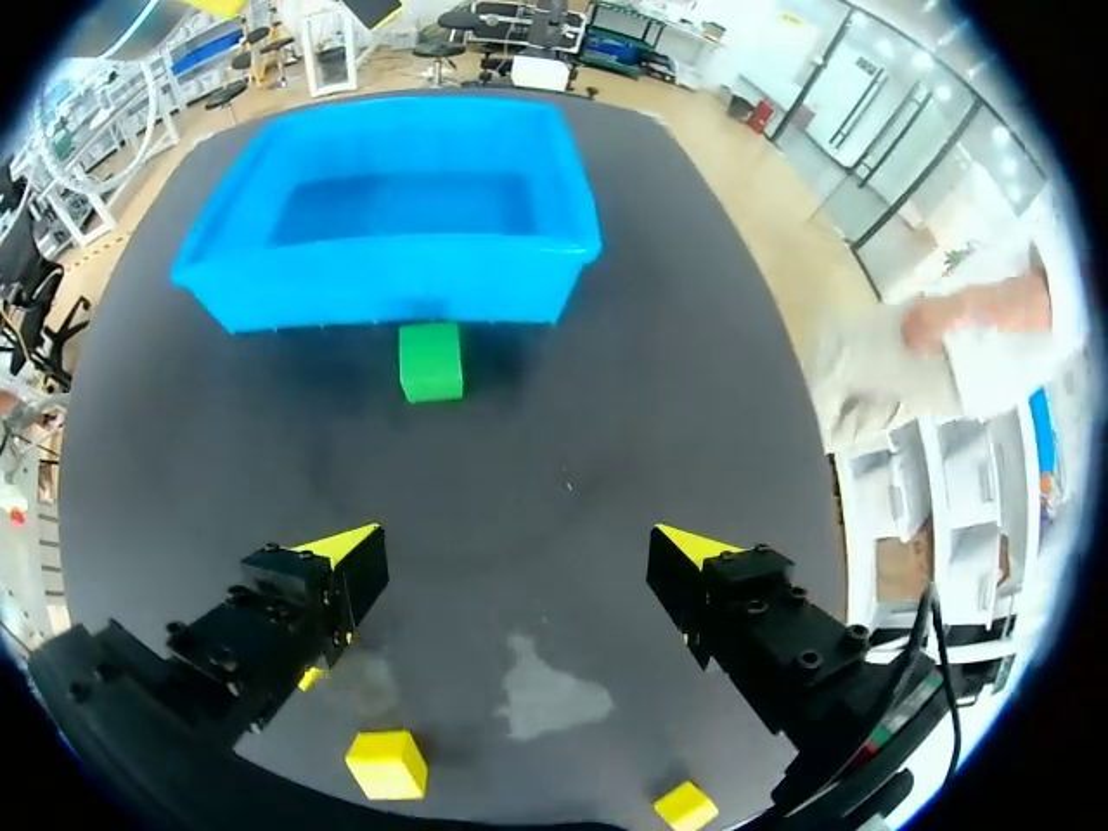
1. I'm curious how wide the green cube is. I need it in centimeters. Format: JSON
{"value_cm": 2.9}
2. How far does the camera sit from the green cube, in centimeters? Format: JSON
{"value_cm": 17.2}
